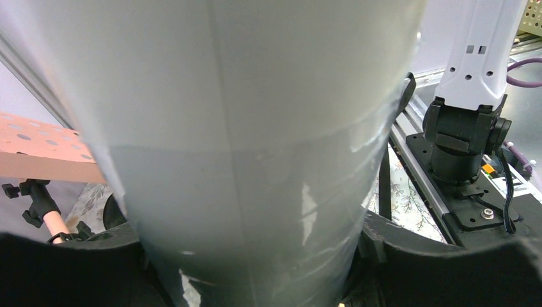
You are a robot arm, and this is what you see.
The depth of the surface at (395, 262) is 6.7 centimeters.
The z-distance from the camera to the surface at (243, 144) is 5.1 centimeters.
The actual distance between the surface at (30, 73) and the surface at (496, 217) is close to 90.9 centimeters.
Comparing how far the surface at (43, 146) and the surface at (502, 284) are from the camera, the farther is the surface at (43, 146).
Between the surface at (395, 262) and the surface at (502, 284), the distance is 3.0 centimeters.
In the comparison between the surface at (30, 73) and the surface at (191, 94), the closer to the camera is the surface at (191, 94).
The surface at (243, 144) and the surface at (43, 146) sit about 57.7 centimeters from each other.
